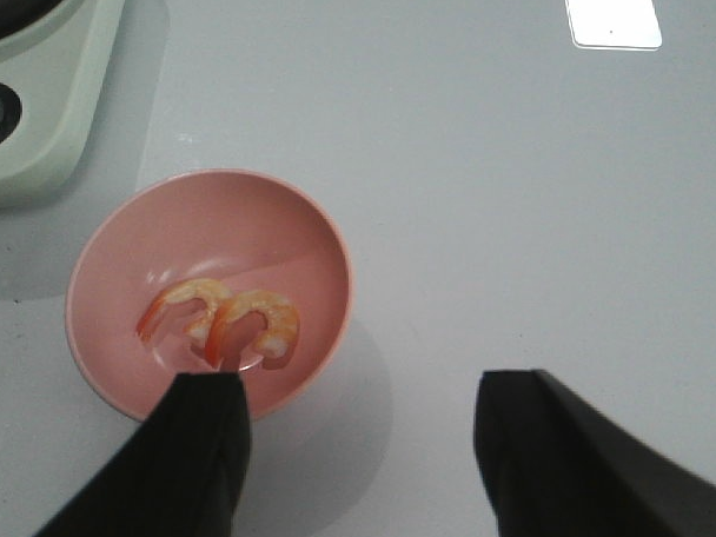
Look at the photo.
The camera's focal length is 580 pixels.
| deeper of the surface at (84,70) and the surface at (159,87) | The surface at (159,87). |
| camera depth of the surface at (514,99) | 41.0 cm. |
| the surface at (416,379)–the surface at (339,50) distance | 24.7 cm. |
